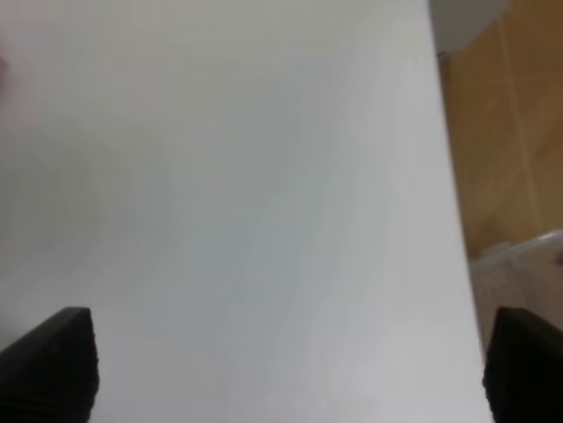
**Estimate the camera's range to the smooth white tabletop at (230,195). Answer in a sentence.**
The smooth white tabletop at (230,195) sits about 44 cm away.

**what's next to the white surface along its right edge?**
a brown area with pale lines across it is next to the white surface on the right.

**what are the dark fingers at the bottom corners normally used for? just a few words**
gripping and picking things up

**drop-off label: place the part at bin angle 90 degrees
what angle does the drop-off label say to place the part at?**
the label says to place it at 90 degrees.

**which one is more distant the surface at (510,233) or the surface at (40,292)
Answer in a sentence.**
The surface at (510,233) is further.

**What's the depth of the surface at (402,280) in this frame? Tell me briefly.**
Somewhere near 44 cm.

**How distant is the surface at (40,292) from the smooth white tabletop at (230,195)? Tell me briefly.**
Roughly 16 cm.

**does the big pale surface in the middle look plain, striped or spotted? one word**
plain

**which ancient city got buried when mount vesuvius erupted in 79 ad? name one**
pompeii was buried by the eruption of mount vesuvius in 79 ad.

